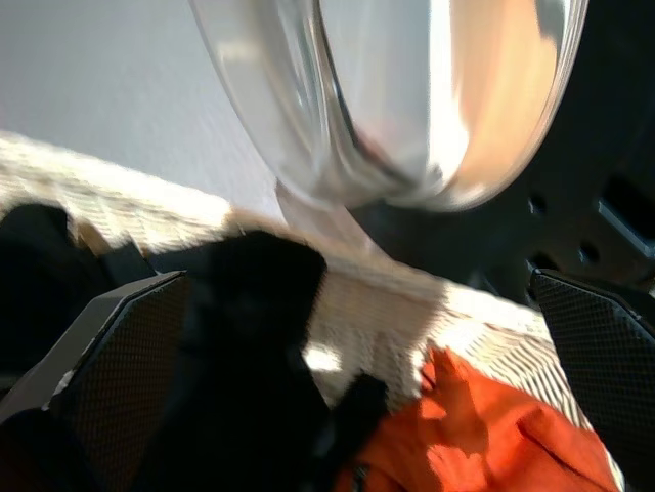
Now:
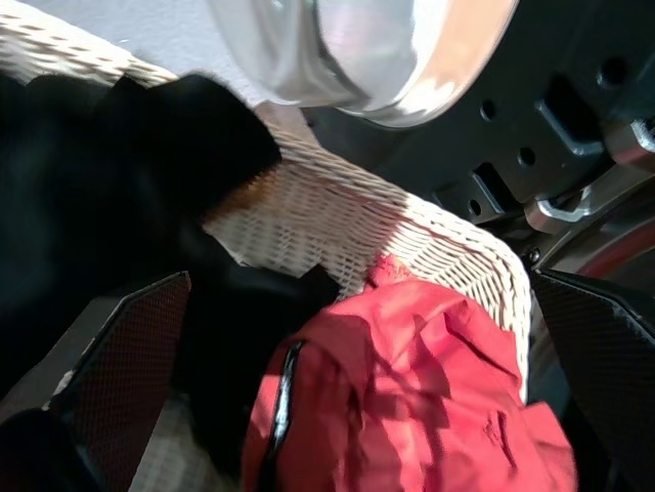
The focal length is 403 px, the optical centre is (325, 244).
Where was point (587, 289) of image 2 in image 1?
on the gripper
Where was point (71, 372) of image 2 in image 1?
on the gripper
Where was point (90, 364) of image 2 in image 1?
on the gripper
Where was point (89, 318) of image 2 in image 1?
on the gripper
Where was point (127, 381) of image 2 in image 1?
on the gripper
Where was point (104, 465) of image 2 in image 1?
on the gripper
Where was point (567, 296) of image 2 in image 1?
on the gripper
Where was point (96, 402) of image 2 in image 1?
on the gripper
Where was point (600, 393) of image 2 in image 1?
on the gripper
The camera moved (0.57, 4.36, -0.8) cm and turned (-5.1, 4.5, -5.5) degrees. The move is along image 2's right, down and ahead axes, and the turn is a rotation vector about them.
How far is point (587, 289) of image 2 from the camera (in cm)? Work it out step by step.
In image 1: it moves with the camera, so can't triangulate
Estimated depth ≈ 8.6 cm
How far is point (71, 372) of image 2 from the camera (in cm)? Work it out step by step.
In image 1: it moves with the camera, so can't triangulate
Estimated depth ≈ 5.8 cm
